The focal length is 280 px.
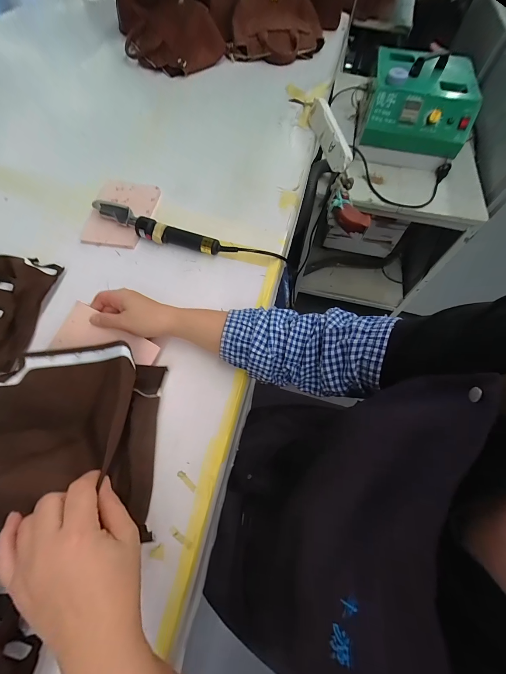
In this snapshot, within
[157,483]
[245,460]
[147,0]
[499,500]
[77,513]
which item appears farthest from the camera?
[147,0]

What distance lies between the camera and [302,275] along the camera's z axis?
1.274m

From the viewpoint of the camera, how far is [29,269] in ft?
1.543

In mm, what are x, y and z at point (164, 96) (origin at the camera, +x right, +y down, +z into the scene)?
(-315, -858, 982)

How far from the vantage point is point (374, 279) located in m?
1.286

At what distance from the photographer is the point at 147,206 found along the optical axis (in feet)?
1.911

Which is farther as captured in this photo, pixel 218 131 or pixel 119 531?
pixel 218 131

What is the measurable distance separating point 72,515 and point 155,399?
161mm

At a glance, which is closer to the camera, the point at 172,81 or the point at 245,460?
the point at 245,460

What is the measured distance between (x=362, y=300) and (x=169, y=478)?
3.786 ft

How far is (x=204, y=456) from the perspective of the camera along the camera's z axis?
1.241 feet

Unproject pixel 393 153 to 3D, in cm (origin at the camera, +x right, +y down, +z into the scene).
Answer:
(44.9, -58.8, 88.5)

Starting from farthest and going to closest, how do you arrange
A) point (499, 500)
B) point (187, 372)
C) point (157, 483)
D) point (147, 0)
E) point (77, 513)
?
point (147, 0) > point (187, 372) > point (157, 483) > point (77, 513) > point (499, 500)

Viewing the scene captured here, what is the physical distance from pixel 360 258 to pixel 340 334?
1.108m

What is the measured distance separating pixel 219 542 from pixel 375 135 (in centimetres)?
114.4

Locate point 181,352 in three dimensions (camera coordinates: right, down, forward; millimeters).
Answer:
(-106, 23, 413)

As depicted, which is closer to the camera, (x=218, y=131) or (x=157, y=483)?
(x=157, y=483)

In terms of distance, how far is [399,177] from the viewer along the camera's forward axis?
2.942 feet

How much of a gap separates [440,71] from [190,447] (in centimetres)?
132.8

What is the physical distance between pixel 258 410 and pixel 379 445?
337mm

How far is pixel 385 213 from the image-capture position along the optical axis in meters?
0.857

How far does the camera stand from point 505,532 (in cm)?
16.1

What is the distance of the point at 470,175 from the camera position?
875 millimetres
